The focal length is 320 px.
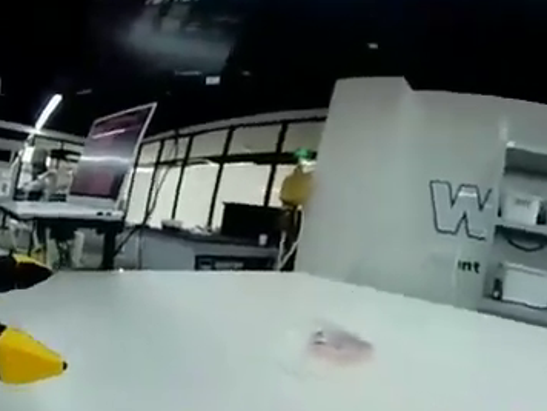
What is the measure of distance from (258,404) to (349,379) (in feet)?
0.396

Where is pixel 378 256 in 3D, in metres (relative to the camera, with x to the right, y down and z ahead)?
(0.928, 0.443, 2.733)

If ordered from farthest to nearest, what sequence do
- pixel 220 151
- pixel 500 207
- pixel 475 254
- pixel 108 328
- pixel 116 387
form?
pixel 220 151 > pixel 475 254 > pixel 500 207 > pixel 108 328 > pixel 116 387

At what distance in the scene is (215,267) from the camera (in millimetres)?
2488

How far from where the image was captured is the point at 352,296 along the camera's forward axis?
0.880 meters

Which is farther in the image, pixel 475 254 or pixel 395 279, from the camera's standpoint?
pixel 395 279

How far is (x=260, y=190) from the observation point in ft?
14.215

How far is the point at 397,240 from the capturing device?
2676 mm

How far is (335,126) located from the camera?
3.138 meters

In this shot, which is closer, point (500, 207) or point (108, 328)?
point (108, 328)

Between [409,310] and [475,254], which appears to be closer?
[409,310]

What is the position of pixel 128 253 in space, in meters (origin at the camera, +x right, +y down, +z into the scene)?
(-1.258, 0.323, 2.561)

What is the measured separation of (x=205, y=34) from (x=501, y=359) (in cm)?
90.0

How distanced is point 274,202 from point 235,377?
3.889 metres

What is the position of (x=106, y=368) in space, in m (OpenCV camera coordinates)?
(-0.170, 0.135, 0.252)

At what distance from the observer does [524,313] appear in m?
1.608

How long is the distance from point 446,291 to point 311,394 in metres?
2.589

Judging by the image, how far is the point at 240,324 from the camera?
0.468 m

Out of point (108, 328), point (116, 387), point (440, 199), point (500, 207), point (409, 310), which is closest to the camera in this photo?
point (116, 387)

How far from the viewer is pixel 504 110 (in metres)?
2.378

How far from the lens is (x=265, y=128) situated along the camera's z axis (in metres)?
4.520

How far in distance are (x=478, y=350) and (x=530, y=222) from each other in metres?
1.905

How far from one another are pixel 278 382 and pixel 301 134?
13.254ft
